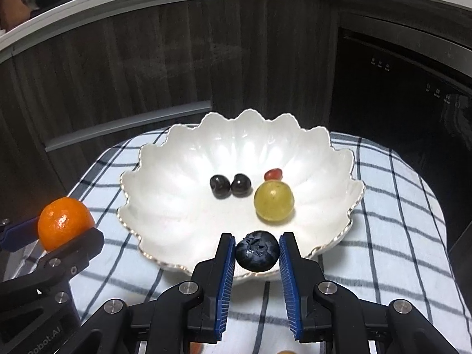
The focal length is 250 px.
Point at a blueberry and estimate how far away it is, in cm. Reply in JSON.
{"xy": [258, 251], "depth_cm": 11.0}
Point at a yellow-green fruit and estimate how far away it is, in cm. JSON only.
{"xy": [274, 197], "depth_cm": 28.2}
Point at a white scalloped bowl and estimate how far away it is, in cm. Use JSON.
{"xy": [172, 210], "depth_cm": 31.5}
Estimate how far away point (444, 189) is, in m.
0.45
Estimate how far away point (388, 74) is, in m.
0.53
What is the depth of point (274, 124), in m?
0.39
